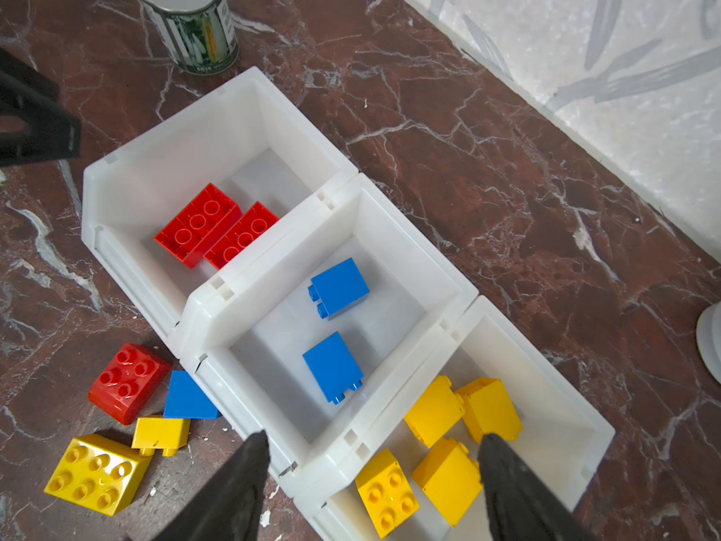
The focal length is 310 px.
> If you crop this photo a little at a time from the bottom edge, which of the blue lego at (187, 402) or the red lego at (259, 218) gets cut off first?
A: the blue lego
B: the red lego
A
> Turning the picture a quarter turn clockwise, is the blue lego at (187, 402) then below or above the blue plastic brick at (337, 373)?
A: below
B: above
B
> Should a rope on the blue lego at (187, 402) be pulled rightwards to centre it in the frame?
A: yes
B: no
A
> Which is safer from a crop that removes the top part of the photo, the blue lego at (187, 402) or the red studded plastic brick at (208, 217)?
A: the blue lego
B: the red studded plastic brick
A
